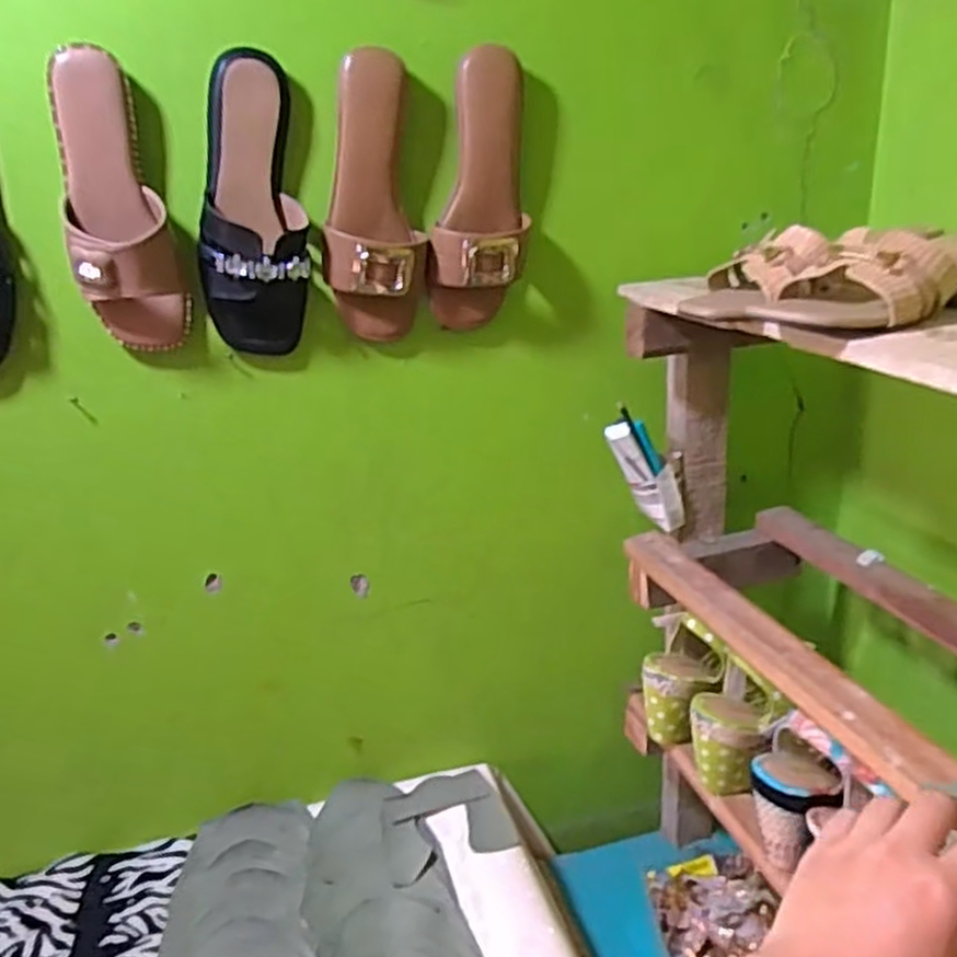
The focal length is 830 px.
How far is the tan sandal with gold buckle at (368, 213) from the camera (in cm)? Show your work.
Endpoints: (376, 46), (374, 342)
True size ≈ 26.8 cm
Apparent size = √((376 - 374)² + (342 - 46)²) = 296 px
Distance from the camera = focal length × true size / apparent size = 830 × 26.8 / 296 = 75.1 cm
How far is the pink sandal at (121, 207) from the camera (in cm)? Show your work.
Endpoints: (64, 45), (150, 352)
True size ≈ 26.5 cm
Apparent size = √((150 - 64)² + (352 - 45)²) = 319 px
Distance from the camera = focal length × true size / apparent size = 830 × 26.5 / 319 = 68.9 cm
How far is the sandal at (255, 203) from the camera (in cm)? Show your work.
Endpoints: (255, 50), (253, 355)
True size ≈ 26.7 cm
Apparent size = √((255 - 253)² + (355 - 50)²) = 305 px
Distance from the camera = focal length × true size / apparent size = 830 × 26.7 / 305 = 72.7 cm
